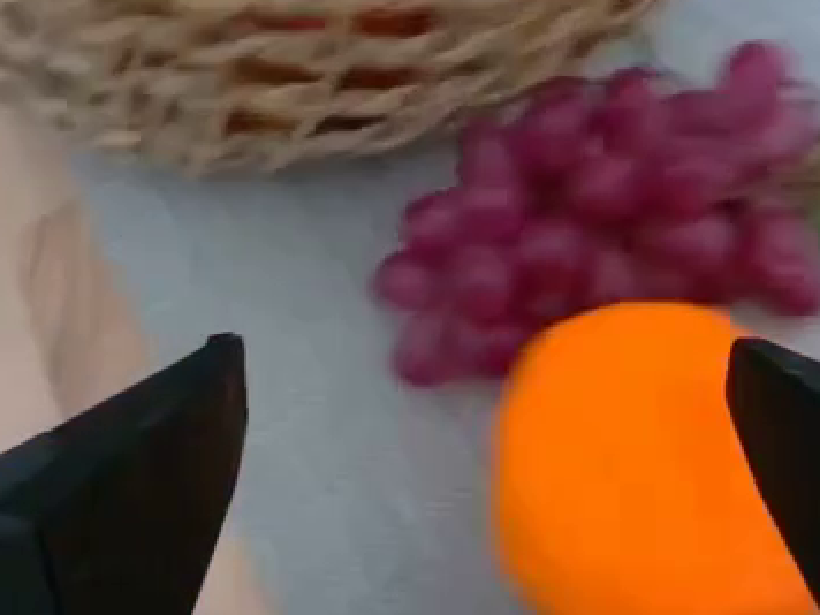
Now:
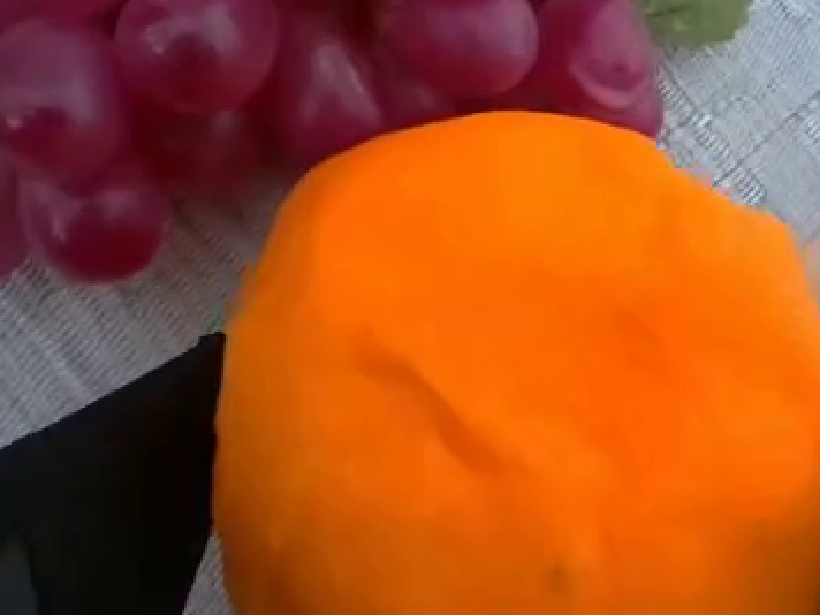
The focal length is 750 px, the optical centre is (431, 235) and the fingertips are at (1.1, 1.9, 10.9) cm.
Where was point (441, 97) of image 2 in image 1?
[671, 275]
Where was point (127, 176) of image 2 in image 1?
[507, 323]
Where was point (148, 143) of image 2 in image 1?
[519, 306]
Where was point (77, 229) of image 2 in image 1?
[483, 350]
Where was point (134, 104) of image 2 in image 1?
[515, 284]
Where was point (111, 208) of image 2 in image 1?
[499, 339]
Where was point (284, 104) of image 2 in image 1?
[588, 283]
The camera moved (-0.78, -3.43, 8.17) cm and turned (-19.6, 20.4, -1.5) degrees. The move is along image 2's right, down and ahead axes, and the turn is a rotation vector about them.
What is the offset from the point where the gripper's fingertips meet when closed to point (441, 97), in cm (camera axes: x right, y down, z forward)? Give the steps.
In image 1: (671, 275)
Lens distortion: small
Without the rotation = (671, 275) rotated by (19.6, -20.4, 1.5) degrees = (400, 17)
Shift in y = 17 - 97 = -80 px
Pixels from centre = 17 - 235 = -218 px
Depth = (focal length × move down - pixels from centre × move ahead) / shift = (750 × (-3.43) - (-218) × 8.17) / (-80) = (-2572.5 - (-1781.06)) / (-80) = -791.44 / (-80) = 9.9 cm
Right of the camera = (x - centre x) × depth / focal length = (441 - 431) × 9.9 / 750 = 0.1 cm
Down from the camera = (y - centre y) × depth / focal length = (97 - 235) × 9.9 / 750 = -1.8 cm
Offset = (right, down, depth) - fingertips = (0.1, -1.8, 9.9) - (1.1, 1.9, 10.9) = (-1.0, -3.7, -1.0) cm
Is that point where the fingertips would close? no
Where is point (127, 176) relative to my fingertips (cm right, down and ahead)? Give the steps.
In image 1: (507, 323)
Lens distortion: small
Without the rotation = (507, 323) rotated by (19.6, -20.4, 1.5) degrees = (233, 57)
Shift in y = 57 - 176 = -119 px
Pixels from centre = 57 - 235 = -178 px
Depth = (focal length × move down - pixels from centre × move ahead) / shift = (750 × (-3.43) - (-178) × 8.17) / (-119) = (-2572.5 - (-1454.26)) / (-119) = -1118.24 / (-119) = 9.4 cm
Right of the camera = (x - centre x) × depth / focal length = (127 - 431) × 9.4 / 750 = -3.8 cm
Down from the camera = (y - centre y) × depth / focal length = (176 - 235) × 9.4 / 750 = -0.7 cm
Offset = (right, down, depth) - fingertips = (-3.8, -0.7, 9.4) - (1.1, 1.9, 10.9) = (-4.9, -2.6, -1.5) cm
Is that point where the fingertips would close? no
